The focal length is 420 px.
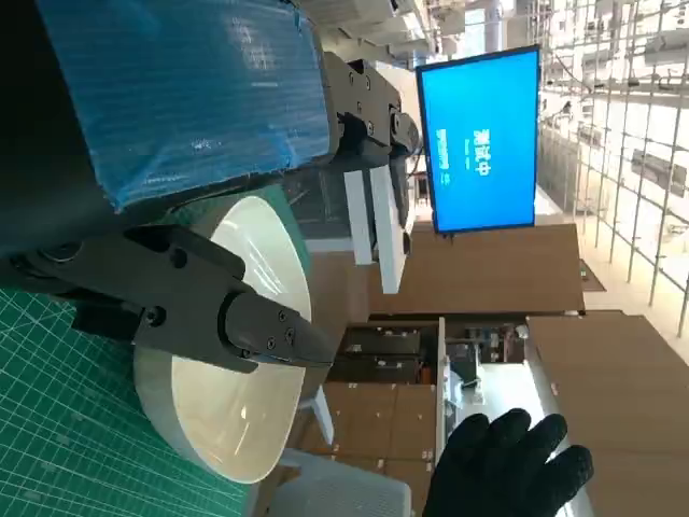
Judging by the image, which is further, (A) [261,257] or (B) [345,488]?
(B) [345,488]

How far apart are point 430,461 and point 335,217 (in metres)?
1.284

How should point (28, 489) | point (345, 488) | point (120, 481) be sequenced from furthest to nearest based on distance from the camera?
point (345, 488) → point (120, 481) → point (28, 489)

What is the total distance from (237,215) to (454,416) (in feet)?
8.825

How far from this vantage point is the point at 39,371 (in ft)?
0.754

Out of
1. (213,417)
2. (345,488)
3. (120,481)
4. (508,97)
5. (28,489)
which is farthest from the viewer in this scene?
(508,97)

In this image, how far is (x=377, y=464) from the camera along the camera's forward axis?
80.66 inches

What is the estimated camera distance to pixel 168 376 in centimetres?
26.2

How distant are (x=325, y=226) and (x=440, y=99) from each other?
650mm

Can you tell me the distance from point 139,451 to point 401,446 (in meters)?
2.049

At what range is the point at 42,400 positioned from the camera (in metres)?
0.230

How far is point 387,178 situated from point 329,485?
34.34 inches

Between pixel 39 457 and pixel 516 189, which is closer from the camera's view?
pixel 39 457

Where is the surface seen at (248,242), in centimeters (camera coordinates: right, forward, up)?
(-9.6, 43.0, 1.9)

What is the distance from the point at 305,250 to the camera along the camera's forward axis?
25.50 inches

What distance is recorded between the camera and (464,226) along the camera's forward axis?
1.486 m

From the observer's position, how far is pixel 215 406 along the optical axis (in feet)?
1.297

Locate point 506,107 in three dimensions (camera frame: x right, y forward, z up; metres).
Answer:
(0.494, 1.269, 0.465)

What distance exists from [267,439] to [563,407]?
2.334 meters

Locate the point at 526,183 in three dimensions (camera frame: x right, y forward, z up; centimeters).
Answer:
(60.0, 137.2, 25.3)

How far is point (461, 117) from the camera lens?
130.6 centimetres

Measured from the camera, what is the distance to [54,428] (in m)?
0.236

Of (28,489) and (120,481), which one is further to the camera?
(120,481)
